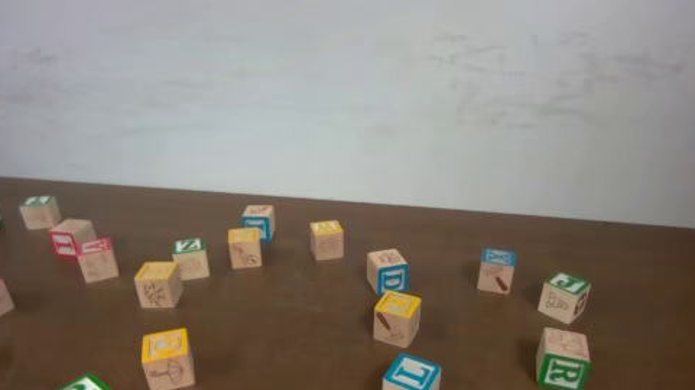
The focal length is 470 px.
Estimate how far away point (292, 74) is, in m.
0.57
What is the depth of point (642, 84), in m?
0.51
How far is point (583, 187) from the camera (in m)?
0.58
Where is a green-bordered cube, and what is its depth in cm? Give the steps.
Pixel: (564, 363)
Opposite edges: (559, 388), (569, 332)
Size in the image = sqrt((569 - 559)^2 + (388 - 332)^2) = 57 px
Actual size: about 4.2 cm
Distance from the camera = focal length * actual size / size in the image = 470 * 4.2 / 57 = 34.6 cm
